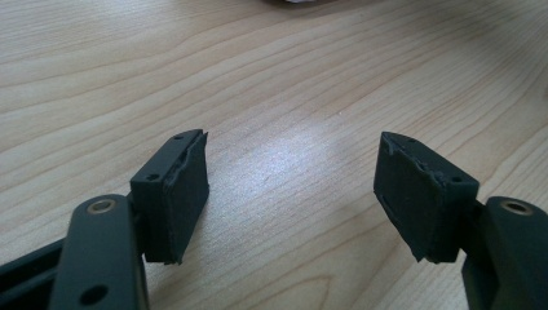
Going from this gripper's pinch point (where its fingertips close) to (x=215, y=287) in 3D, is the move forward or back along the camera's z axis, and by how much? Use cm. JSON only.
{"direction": "back", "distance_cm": 2.1}

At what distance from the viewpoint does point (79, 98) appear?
0.376ft

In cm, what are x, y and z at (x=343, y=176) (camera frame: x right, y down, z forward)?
(2.9, 0.9, 11.8)

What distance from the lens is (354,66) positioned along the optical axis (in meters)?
0.152

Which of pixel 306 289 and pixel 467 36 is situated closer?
pixel 306 289

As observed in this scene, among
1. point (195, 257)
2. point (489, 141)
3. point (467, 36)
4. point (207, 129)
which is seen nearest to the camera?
point (195, 257)

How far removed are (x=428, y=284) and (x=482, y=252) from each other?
5.1cm

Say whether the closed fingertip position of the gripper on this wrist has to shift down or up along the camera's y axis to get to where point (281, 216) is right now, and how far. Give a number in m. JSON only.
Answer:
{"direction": "down", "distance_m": 0.021}

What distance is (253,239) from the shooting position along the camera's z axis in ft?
0.329

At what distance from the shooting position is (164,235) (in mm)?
68

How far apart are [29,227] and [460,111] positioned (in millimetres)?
195

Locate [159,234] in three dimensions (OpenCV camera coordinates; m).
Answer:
(-0.028, 0.019, 0.068)

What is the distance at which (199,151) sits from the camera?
3.43 inches

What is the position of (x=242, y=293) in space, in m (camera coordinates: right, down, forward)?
(-0.010, 0.045, 0.091)

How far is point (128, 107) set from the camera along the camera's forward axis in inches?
4.59

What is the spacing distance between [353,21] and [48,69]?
0.529 ft

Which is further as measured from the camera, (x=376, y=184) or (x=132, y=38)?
(x=132, y=38)

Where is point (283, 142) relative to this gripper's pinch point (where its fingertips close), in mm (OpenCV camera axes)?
(-6, -7, 10)

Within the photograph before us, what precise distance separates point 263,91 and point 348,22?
8.0cm

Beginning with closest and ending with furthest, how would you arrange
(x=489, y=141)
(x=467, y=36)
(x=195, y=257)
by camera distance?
(x=195, y=257) → (x=489, y=141) → (x=467, y=36)

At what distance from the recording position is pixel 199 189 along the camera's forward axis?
88 mm

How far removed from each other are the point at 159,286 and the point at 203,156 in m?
0.043

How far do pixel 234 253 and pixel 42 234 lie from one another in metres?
0.062

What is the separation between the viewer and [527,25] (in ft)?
0.677

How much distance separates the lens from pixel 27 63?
118mm

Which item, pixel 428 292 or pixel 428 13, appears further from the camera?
pixel 428 13

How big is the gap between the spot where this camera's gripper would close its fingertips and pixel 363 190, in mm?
31
